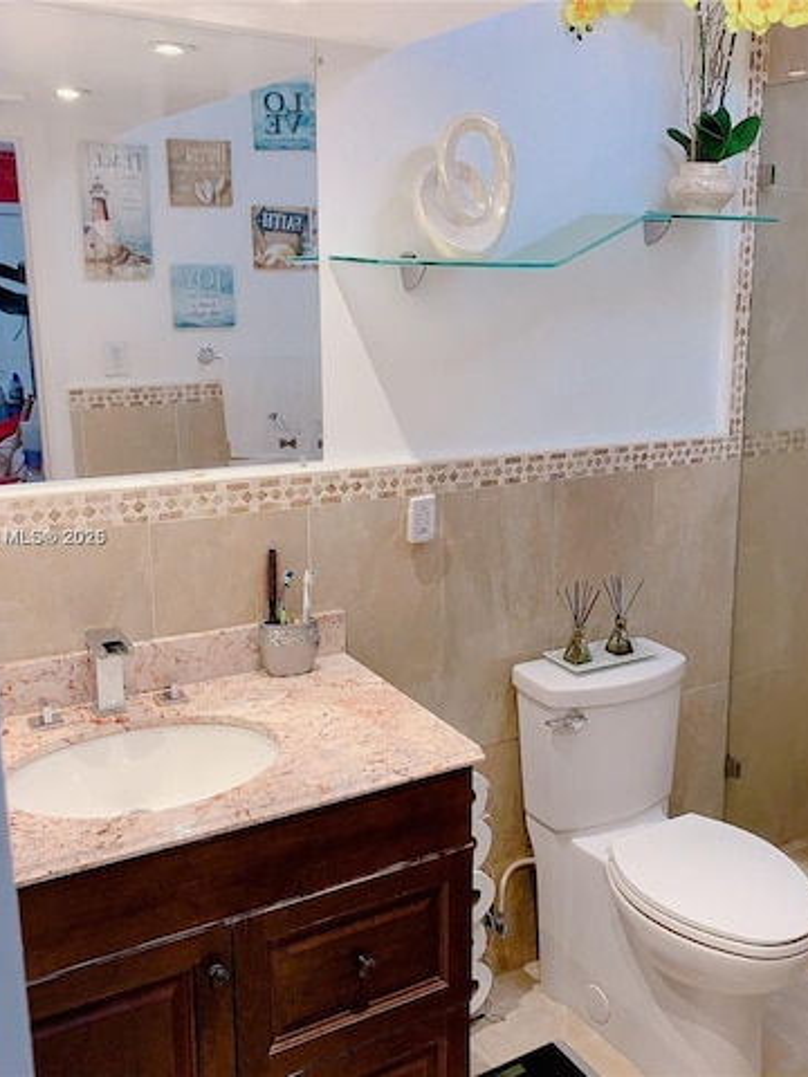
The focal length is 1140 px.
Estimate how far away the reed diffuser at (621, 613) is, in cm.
256.2
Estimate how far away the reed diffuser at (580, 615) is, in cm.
252.1
